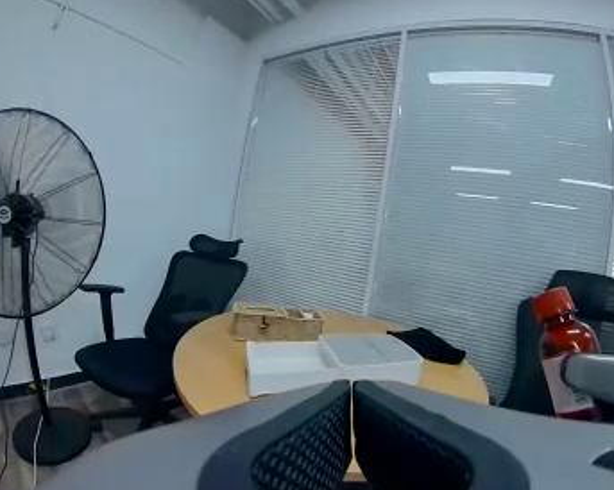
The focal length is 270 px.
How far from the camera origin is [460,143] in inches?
43.30

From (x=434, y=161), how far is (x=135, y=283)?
1.806m

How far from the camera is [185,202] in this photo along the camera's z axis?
1738 millimetres

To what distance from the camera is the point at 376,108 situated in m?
1.356

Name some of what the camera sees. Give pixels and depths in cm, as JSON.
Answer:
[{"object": "bottle", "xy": [559, 353], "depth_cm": 12.8}]

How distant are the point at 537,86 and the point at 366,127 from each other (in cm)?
90.1

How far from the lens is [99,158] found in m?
1.284

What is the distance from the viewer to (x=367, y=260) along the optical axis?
133.1 centimetres

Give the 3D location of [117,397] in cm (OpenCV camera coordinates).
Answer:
(-105.0, 81.1, 122.4)

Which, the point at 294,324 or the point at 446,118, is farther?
the point at 446,118

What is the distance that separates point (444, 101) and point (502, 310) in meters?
1.043

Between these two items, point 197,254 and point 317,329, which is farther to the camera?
point 197,254

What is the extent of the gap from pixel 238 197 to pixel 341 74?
105.5 cm

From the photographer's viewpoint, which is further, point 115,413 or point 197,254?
point 197,254

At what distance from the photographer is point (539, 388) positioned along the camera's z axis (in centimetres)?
74.0

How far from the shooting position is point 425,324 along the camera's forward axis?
3.760 feet

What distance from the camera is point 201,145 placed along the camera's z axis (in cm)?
177.1

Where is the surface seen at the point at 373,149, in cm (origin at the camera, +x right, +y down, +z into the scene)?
(34.1, -51.1, 135.4)
